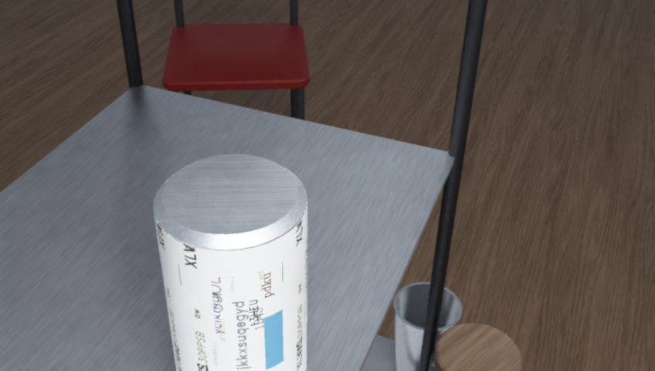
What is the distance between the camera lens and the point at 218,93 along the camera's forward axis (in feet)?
10.212

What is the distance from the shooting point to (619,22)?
3.771 m

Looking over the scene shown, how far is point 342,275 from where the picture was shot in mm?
463

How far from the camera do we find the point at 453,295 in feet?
2.481

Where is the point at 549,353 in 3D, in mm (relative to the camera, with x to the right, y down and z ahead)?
(589, 446, 2013)

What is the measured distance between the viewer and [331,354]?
412mm

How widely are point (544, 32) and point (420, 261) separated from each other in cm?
183.4

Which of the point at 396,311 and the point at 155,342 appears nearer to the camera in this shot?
the point at 155,342

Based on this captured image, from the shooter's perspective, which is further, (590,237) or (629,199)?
(629,199)

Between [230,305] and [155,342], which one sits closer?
[230,305]

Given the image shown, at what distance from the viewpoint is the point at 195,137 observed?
58.6 cm

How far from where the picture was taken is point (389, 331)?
6.770ft

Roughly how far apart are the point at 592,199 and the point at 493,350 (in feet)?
6.832

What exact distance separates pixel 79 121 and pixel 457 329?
2.519 metres

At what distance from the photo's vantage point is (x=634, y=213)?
2.513 metres

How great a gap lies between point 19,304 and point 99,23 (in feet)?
11.269

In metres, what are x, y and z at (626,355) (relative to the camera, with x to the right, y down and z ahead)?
(0.793, 0.450, 2.014)

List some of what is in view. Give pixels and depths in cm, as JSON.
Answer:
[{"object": "can", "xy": [235, 264], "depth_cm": 30.6}]
